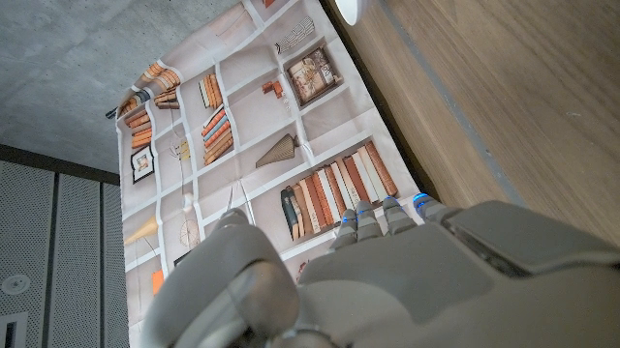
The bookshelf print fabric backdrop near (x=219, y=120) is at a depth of 687 mm.
